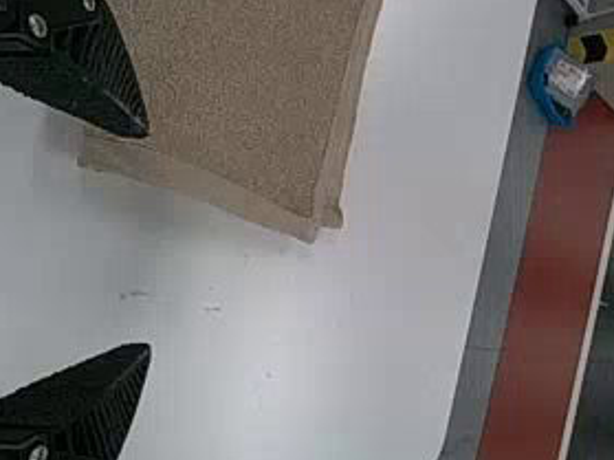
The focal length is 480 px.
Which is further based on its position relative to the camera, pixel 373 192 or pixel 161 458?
pixel 373 192

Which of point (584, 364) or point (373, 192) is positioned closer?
point (373, 192)

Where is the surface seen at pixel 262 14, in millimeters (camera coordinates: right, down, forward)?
(-25, -124, 278)

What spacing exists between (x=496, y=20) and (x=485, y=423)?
1.939 metres

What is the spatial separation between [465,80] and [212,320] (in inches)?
11.63

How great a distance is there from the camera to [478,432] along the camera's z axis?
195.1cm

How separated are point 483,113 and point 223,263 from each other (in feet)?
0.927

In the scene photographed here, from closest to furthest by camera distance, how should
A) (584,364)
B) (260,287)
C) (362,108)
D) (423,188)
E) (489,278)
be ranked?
(260,287) < (362,108) < (423,188) < (489,278) < (584,364)

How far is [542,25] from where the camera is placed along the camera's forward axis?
1.913m

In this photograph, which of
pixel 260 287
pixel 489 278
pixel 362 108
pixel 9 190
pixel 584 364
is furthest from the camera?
pixel 584 364

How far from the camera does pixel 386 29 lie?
0.353 m

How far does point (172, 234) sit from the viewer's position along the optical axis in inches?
10.80

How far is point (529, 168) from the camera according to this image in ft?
6.484

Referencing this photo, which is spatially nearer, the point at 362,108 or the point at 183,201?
the point at 183,201

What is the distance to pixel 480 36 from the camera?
1.375ft

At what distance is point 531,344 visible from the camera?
7.024ft

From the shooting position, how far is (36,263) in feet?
0.774

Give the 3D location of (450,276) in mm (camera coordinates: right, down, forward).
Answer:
(130, 42, 426)

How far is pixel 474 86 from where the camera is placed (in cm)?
42.0

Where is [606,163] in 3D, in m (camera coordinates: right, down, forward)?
(1.577, -0.348, 2.430)

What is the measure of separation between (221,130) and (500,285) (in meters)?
1.894

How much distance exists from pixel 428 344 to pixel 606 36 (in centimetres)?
208.2

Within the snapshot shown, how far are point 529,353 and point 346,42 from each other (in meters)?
2.194
